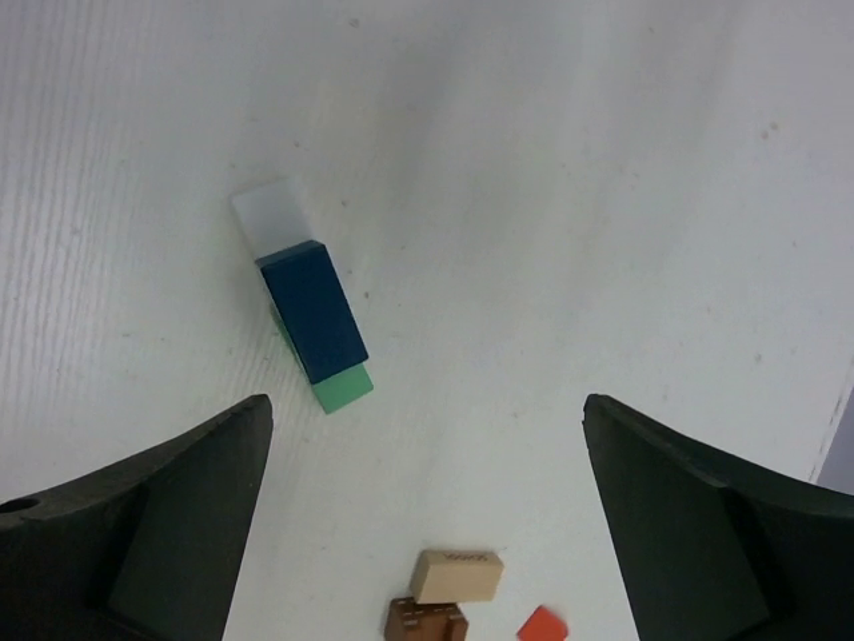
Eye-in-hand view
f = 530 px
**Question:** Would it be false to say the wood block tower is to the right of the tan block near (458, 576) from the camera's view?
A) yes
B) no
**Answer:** A

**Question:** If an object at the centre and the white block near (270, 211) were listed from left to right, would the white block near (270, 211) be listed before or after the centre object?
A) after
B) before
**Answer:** B

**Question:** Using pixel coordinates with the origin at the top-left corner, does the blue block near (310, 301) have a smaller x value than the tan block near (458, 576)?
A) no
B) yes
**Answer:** B

